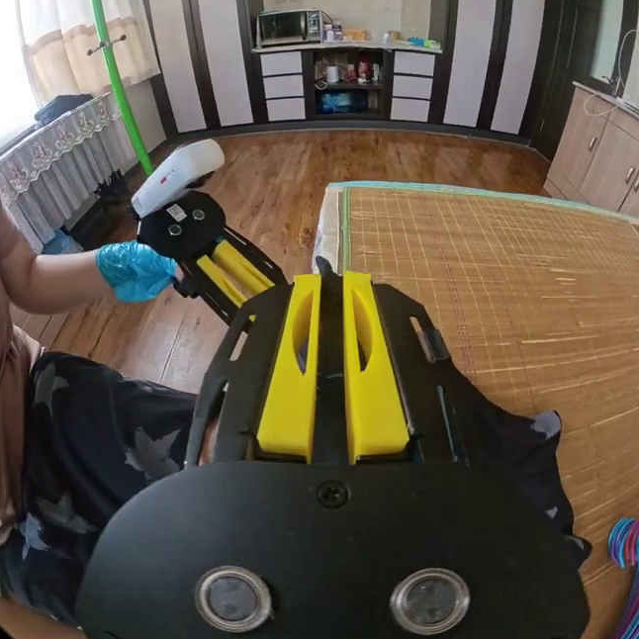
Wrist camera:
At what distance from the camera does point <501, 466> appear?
284 millimetres
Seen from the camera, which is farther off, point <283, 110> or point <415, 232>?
point <283, 110>
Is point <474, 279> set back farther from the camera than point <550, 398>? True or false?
true
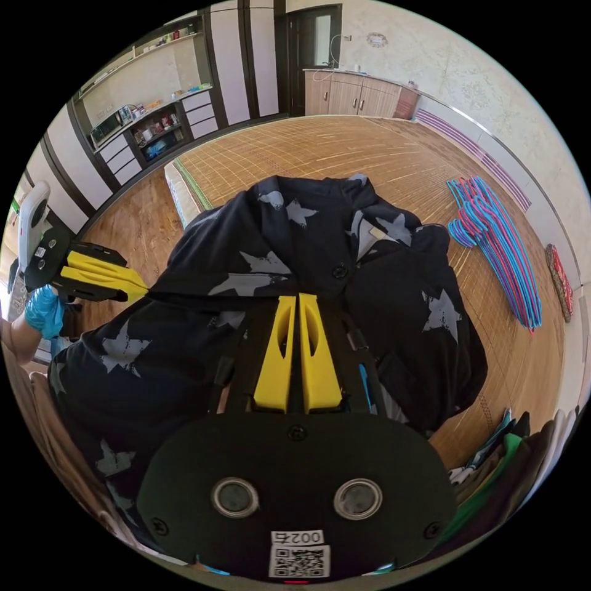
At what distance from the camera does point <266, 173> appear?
341 millimetres
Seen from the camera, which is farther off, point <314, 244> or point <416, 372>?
point <314, 244>
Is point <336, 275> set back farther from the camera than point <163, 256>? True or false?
false
